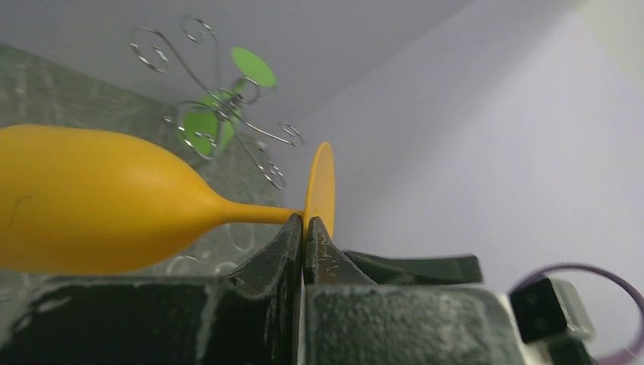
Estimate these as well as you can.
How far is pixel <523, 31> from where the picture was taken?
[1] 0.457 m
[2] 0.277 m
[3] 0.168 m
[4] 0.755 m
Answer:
[4]
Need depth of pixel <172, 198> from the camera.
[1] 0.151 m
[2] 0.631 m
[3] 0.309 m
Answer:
[1]
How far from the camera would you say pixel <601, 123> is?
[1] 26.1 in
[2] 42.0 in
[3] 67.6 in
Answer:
[1]
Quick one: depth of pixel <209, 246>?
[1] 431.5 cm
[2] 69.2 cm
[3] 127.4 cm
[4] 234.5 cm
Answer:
[2]
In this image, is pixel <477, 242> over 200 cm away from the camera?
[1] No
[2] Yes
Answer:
[1]
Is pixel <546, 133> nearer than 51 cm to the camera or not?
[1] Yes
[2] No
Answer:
[2]
